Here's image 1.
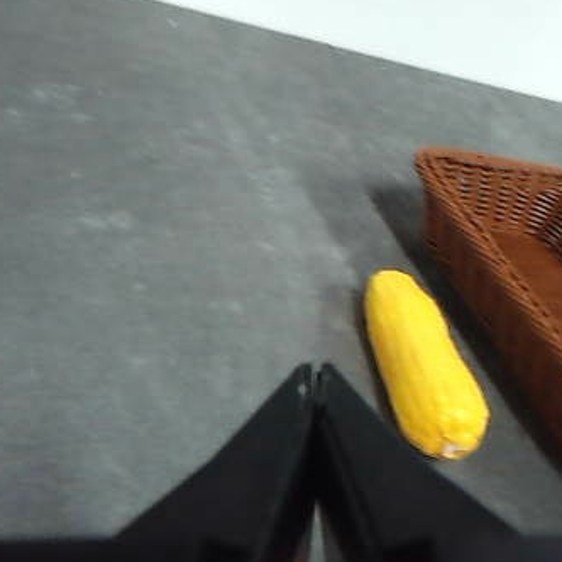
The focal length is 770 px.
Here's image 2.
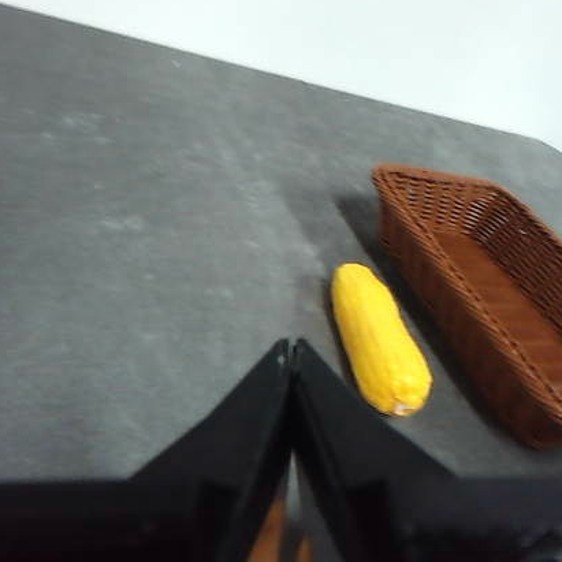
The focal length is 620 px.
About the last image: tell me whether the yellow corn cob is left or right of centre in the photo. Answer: Right.
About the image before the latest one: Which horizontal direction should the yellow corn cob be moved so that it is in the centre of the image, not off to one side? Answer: Left.
